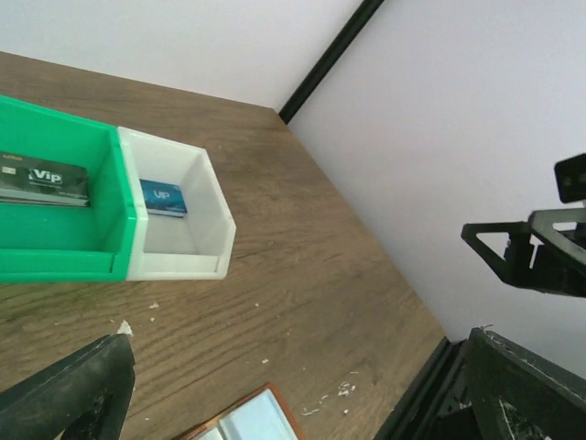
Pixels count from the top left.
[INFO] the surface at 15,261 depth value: 29.5 centimeters
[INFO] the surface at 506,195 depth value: 72.7 centimeters
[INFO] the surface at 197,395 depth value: 36.2 centimeters
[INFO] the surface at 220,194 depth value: 46.3 centimeters
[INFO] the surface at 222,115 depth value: 77.7 centimeters
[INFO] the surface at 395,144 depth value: 85.4 centimeters
